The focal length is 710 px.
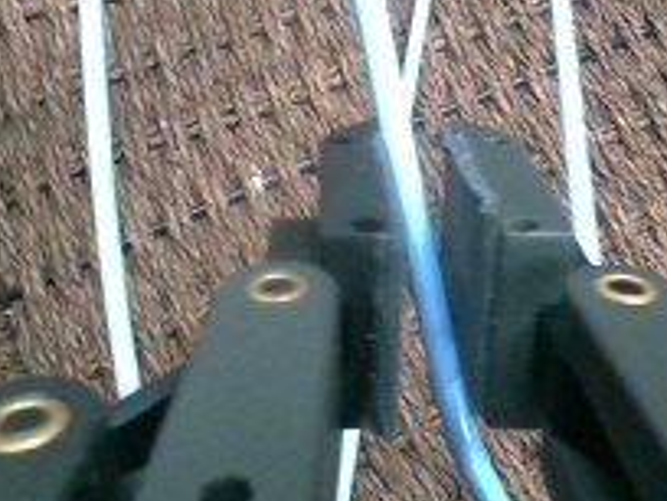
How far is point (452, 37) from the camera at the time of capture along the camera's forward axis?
218 mm

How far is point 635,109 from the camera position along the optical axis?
0.706 feet

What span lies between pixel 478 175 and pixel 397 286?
22mm

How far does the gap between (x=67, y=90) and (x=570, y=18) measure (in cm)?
15.5

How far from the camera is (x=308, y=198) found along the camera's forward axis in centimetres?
20.2

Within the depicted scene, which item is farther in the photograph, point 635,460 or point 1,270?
point 1,270

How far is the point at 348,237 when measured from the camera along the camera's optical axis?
88mm

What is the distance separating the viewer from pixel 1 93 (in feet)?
0.675

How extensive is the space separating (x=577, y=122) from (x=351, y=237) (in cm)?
14.7

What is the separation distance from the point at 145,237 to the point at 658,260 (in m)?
0.146

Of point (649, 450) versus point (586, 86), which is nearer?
point (649, 450)

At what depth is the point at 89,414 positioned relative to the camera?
0.214 feet

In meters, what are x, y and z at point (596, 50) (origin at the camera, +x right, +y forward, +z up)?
(0.083, 0.220, 0.063)

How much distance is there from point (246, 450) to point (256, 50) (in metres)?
0.174

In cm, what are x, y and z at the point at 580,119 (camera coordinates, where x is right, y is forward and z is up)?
(7.5, 21.2, 4.0)

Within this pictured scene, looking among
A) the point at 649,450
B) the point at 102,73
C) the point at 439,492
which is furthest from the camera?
the point at 102,73

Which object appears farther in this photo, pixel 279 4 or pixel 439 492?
pixel 279 4

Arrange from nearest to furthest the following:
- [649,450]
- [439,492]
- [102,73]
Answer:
[649,450] < [439,492] < [102,73]

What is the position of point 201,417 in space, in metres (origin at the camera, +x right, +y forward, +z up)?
(-0.011, 0.062, -0.014)

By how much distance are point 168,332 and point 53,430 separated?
0.423 ft

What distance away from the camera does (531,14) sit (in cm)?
22.2

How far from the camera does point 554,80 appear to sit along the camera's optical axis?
21.6 centimetres

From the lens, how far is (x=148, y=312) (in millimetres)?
191
